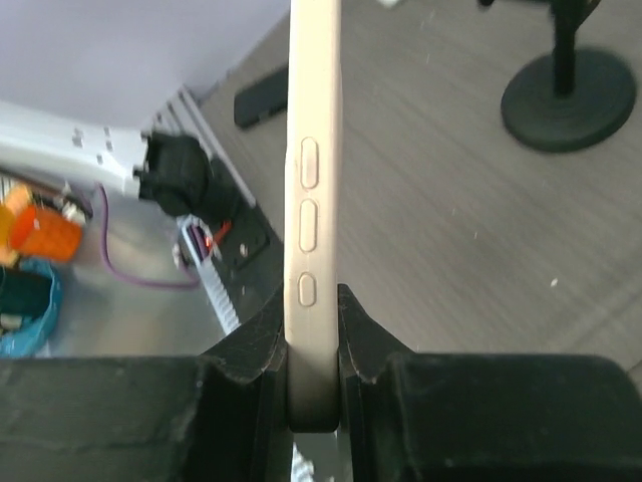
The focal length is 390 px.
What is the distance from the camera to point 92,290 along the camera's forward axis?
669 millimetres

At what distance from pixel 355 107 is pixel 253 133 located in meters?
0.170

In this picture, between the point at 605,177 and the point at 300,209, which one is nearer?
the point at 300,209

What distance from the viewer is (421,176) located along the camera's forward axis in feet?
1.420

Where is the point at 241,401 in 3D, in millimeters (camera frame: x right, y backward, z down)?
(-10, -47, 19)

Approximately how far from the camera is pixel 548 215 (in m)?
0.357

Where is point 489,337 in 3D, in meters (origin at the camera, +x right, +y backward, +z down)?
(0.149, -0.349, 0.087)

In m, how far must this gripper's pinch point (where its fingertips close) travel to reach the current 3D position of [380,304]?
0.272

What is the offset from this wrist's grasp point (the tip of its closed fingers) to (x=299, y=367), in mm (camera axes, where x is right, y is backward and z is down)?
(-2, 65, 9)

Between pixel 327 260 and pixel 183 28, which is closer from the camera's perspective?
pixel 327 260

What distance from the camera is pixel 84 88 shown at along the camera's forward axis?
0.642 metres

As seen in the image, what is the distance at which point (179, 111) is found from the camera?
28.06 inches

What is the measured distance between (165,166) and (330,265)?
404 millimetres

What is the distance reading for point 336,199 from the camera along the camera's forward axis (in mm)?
87

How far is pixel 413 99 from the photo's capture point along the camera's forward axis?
0.470m

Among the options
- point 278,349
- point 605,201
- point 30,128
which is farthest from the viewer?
point 30,128

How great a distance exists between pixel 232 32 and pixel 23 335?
0.648 meters

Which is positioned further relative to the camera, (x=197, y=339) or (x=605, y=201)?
(x=197, y=339)

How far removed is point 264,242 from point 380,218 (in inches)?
6.11

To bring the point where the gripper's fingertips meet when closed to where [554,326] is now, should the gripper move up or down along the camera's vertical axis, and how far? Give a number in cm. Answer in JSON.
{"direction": "down", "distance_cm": 5.5}

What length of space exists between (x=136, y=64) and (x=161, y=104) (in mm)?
84

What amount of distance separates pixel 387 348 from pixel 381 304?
335mm

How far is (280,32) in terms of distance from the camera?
641mm

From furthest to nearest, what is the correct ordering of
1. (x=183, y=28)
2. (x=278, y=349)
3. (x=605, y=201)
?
(x=183, y=28) → (x=605, y=201) → (x=278, y=349)

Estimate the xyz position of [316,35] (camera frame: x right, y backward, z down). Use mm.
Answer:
(-1, -88, -46)

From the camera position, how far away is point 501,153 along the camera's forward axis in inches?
15.63

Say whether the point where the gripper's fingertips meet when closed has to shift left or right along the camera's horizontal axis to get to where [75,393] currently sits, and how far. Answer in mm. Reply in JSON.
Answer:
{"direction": "left", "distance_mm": 17}
